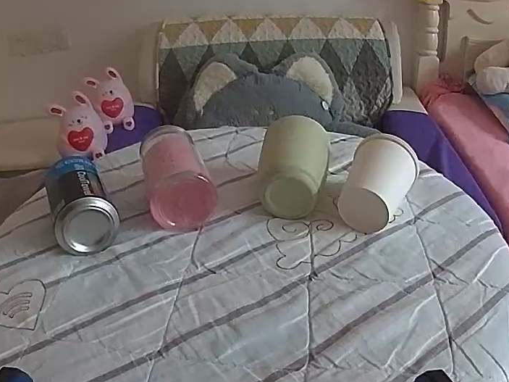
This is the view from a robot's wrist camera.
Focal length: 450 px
[request] How wide does the pale green cup located at (294, 151) measure?
a: 7.0 cm b: 4.9 cm
[reply] a
[request] How far from the camera would you say the pale green cup located at (294, 151) is?
a: 45.0 cm b: 215.5 cm c: 20.5 cm d: 98.4 cm
[reply] a
[request] Which is nearer to the camera, would you say: the grey cat cushion located at (229, 92) or the white paper cup located at (386, 167)?
a: the grey cat cushion b: the white paper cup
[reply] b
[request] If you stretched a string from the white paper cup located at (386, 167) straight to the pale green cup located at (294, 151), how long would it be?
a: 9.7 cm b: 15.0 cm c: 6.2 cm
[reply] a
